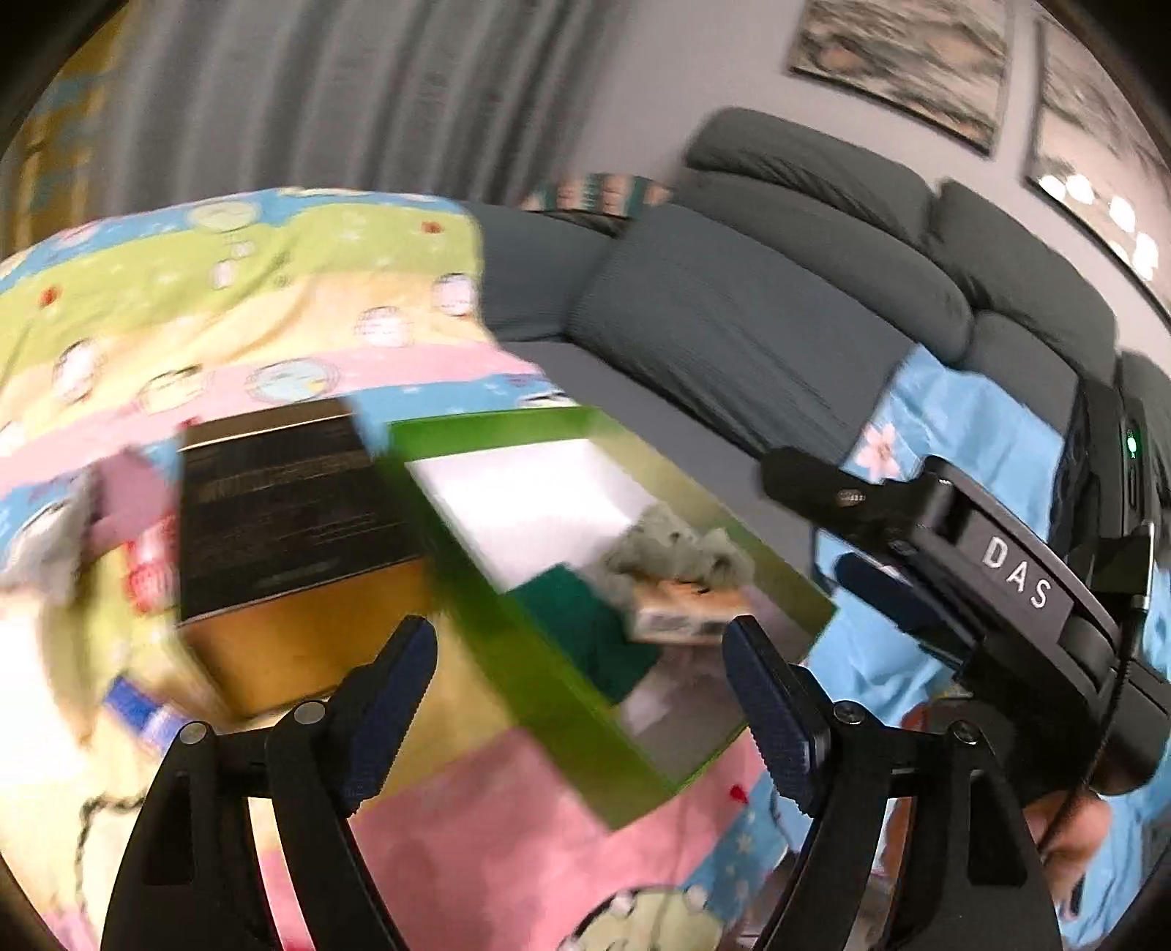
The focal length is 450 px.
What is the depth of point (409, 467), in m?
0.249
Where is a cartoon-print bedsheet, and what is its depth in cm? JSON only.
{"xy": [359, 275], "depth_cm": 48.2}
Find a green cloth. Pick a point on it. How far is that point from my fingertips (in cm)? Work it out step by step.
Where the fingertips would meet: at (580, 618), depth ≈ 13.1 cm
Green cloth: at (575, 619), depth ≈ 25.2 cm
Ahead = object depth − fingertip depth = 25.2 − 13.1 = 12.1 cm
Right of the fingertips ≈ -0.3 cm
Down from the fingertips ≈ 3.3 cm
Straight-line distance = √(ahead² + right² + down²) = √(12.1² + (-0.3)² + 3.3²) = 12.5 cm
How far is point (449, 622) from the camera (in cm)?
24.8
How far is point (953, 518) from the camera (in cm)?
7.7
